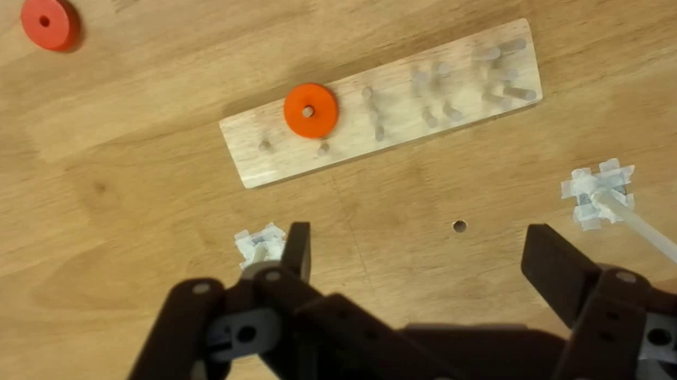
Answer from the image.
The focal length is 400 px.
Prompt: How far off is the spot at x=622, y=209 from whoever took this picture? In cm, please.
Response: Estimated at 26.4 cm.

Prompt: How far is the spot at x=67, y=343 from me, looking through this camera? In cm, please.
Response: It's 36.8 cm away.

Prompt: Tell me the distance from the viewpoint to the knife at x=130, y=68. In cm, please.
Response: I don't see the knife anywhere in the frame.

